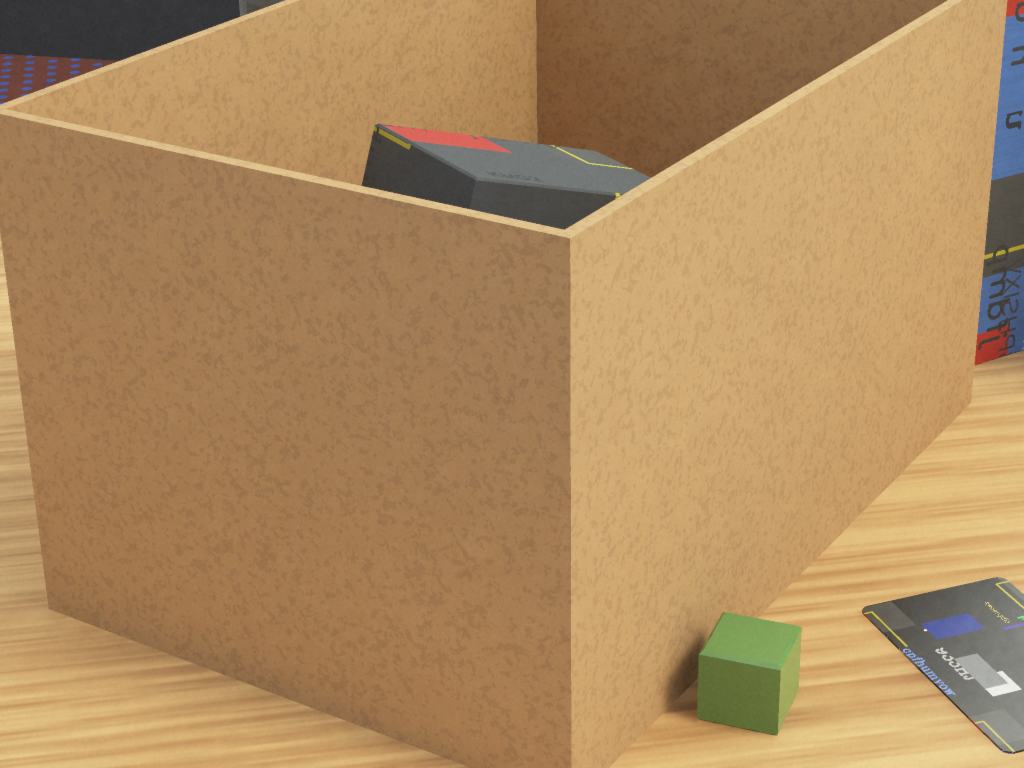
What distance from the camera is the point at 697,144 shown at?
2.704 feet

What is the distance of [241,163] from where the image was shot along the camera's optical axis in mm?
558

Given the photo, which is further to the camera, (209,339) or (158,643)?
(158,643)

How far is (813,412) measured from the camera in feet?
2.187

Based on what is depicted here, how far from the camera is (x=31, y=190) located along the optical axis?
60.5 cm

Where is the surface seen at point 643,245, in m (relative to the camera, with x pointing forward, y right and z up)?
(0.539, 0.034, 0.036)

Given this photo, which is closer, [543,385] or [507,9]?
[543,385]

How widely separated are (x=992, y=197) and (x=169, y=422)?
1.172 feet

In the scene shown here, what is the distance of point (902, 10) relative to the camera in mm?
755

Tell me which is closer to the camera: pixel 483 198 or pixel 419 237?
pixel 419 237

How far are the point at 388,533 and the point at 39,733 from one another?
128mm

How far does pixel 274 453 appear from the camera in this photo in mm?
591

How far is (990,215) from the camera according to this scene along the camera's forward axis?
80.7cm

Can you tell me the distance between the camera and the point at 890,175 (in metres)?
0.678

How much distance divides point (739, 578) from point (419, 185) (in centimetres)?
16.0

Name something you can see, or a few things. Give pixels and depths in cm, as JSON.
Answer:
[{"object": "card", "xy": [966, 650], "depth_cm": 64.5}]

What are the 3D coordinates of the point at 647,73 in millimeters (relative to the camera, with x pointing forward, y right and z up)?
(825, 54, 124)

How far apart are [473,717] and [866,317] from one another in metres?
0.201
